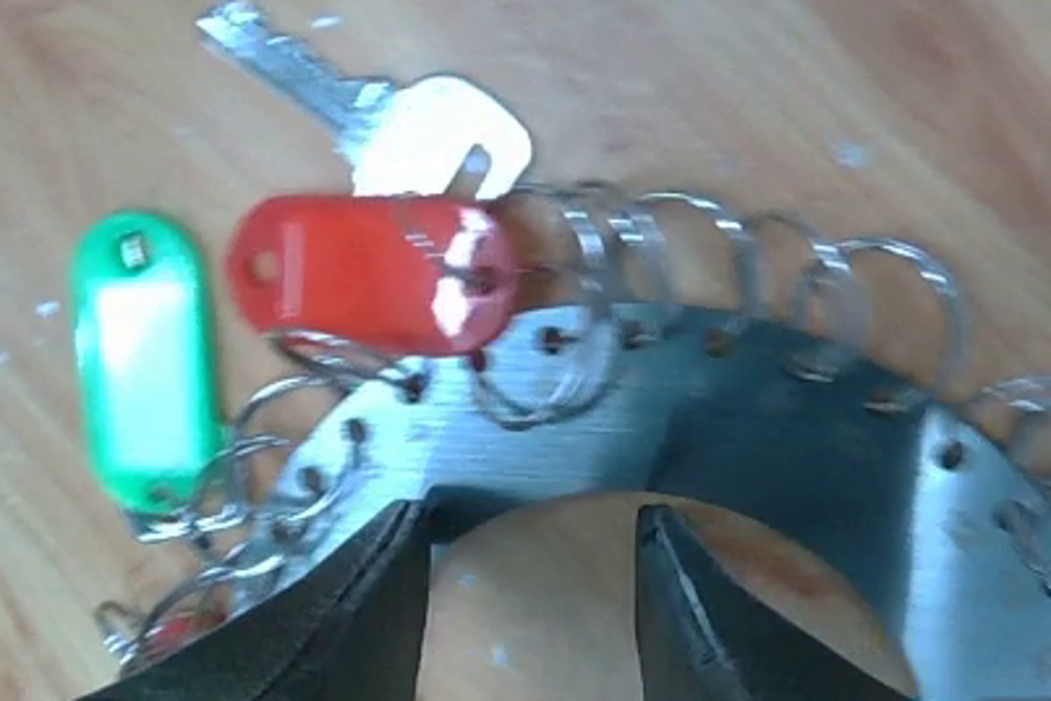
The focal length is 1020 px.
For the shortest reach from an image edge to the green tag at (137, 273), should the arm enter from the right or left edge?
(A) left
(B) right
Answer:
A
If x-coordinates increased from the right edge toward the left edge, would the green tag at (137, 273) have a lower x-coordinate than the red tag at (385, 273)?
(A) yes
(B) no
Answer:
B
